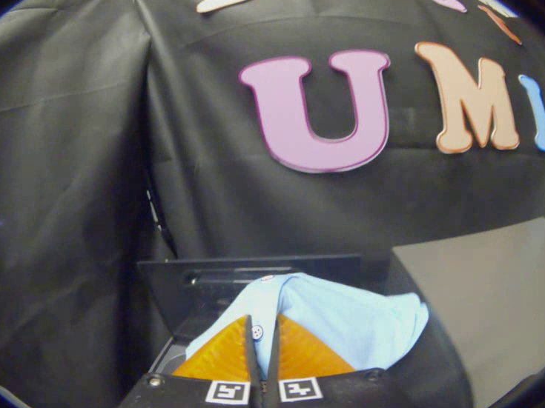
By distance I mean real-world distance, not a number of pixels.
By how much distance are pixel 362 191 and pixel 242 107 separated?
0.30 metres

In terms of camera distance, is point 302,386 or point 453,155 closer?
point 302,386

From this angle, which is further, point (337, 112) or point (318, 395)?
point (337, 112)

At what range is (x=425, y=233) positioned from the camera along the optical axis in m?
0.46

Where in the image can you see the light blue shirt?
(356, 323)

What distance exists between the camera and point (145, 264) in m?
0.31

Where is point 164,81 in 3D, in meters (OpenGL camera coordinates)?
(-0.244, 0.326, -0.451)

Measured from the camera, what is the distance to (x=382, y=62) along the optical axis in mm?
365

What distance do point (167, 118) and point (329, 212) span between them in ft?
1.40

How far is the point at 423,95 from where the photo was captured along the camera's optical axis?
372mm

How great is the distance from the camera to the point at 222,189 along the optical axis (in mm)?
505

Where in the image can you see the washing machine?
(200, 292)

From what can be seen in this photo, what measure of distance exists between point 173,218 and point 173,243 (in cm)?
7.8

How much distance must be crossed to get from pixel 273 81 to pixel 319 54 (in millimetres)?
116

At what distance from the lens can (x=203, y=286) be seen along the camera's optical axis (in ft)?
1.03

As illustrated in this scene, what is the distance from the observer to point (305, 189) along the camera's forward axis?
0.47m

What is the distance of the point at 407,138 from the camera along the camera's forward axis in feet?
1.35

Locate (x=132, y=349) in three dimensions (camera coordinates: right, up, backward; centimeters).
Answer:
(-28.9, -34.2, -35.0)
